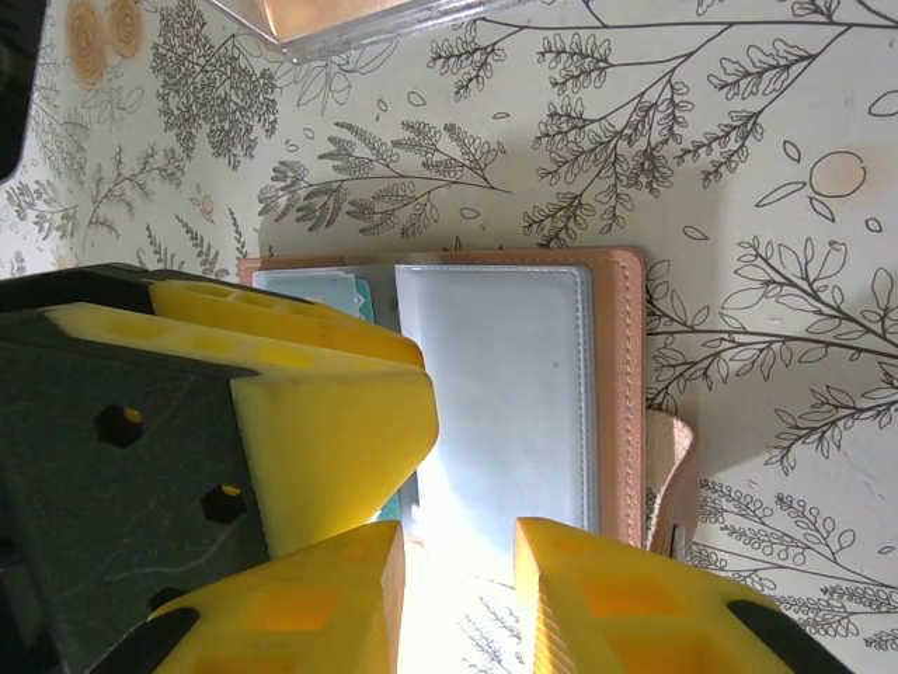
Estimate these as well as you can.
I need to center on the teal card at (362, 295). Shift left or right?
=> Left for the teal card at (362, 295).
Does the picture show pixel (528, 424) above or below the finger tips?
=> Pixel (528, 424) appears above the finger tips in the picture.
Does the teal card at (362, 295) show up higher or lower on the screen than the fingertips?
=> The teal card at (362, 295) is higher in the photo.
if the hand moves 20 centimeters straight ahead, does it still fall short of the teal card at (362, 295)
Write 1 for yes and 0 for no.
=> 0
